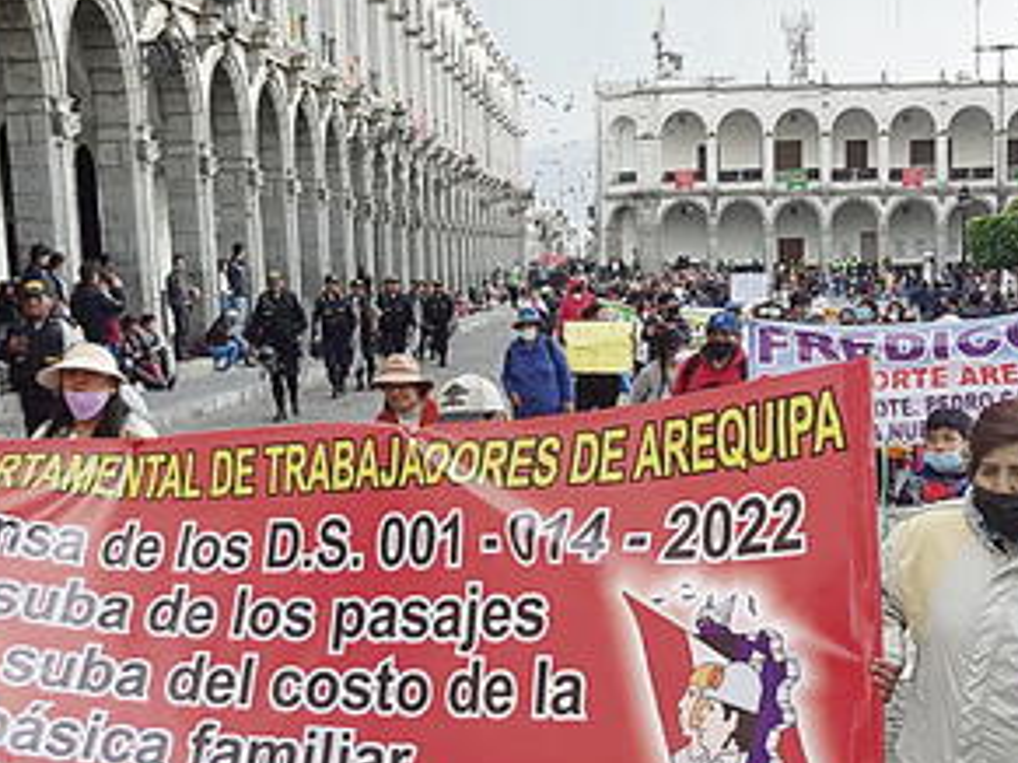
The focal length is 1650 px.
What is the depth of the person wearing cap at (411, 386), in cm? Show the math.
Edges: (407, 353), (407, 425)
Actual size ≈ 31.7 cm
Size in the image = 425 - 353 = 72 px
Distance from the camera = focal length · actual size / size in the image = 1650 · 31.7 / 72 = 726.5 cm
